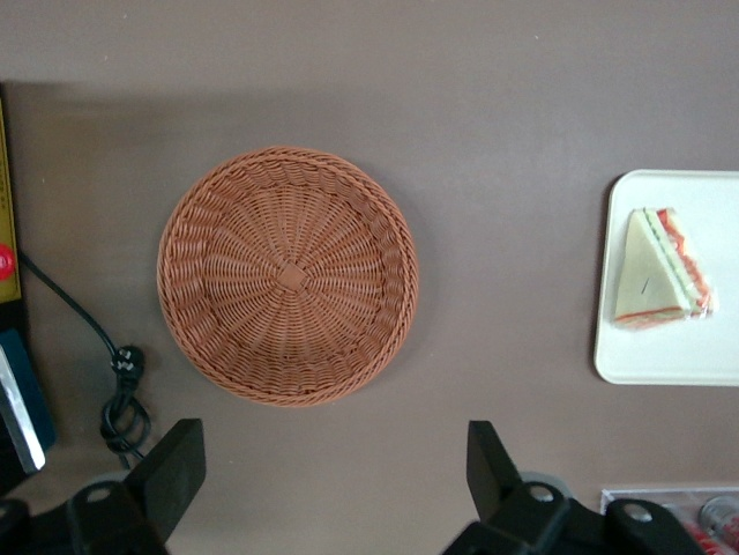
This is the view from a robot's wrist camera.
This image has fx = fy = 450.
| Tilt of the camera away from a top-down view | 7 deg |
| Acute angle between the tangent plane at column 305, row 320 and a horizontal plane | 2 deg |
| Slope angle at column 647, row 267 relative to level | 89 deg |
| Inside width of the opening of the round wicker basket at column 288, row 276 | 0.28 m |
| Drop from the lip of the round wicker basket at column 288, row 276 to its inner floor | 0.05 m |
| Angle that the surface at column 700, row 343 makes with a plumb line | 89 deg |
